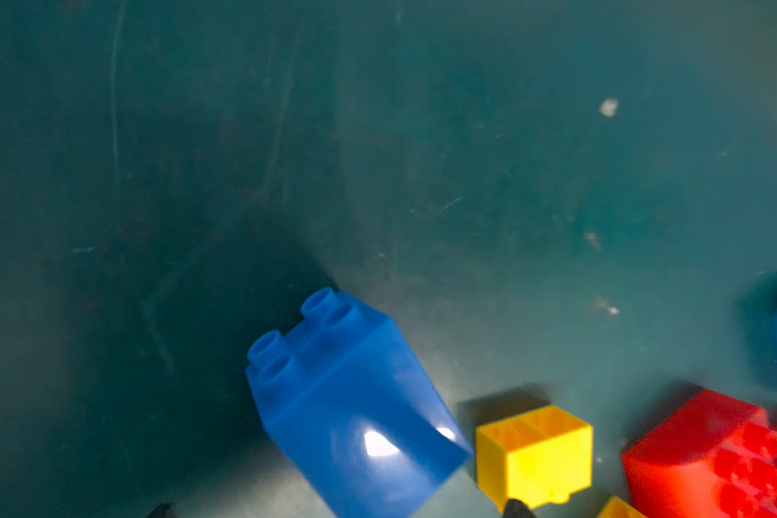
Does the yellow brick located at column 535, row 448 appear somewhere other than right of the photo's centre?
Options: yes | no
no
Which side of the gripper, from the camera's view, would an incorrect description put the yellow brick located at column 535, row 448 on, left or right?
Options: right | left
left
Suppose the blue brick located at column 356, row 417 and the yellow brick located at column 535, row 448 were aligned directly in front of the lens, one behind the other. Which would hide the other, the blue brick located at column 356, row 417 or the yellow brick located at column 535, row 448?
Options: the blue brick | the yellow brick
the blue brick
